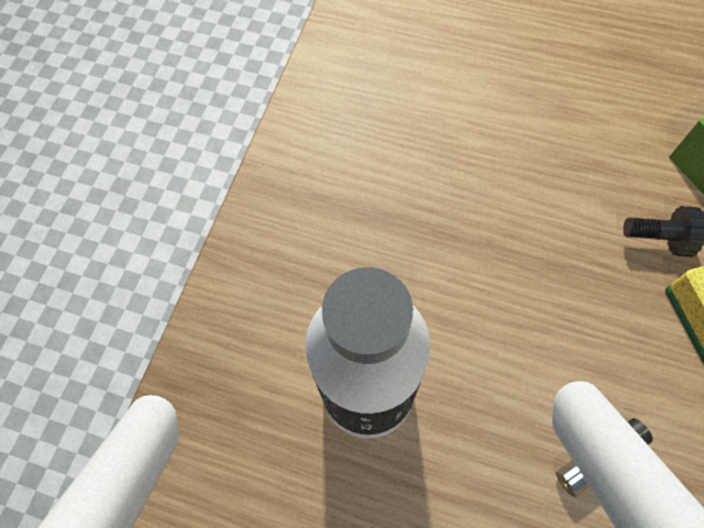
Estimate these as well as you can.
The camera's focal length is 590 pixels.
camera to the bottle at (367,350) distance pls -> 186 millimetres
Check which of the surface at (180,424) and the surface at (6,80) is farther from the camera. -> the surface at (6,80)
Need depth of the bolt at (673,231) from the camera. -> 330 millimetres
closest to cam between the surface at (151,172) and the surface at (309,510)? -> the surface at (309,510)
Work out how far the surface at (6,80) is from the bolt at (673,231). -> 1368 millimetres
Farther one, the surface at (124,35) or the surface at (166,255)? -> the surface at (124,35)
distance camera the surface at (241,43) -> 1288 millimetres
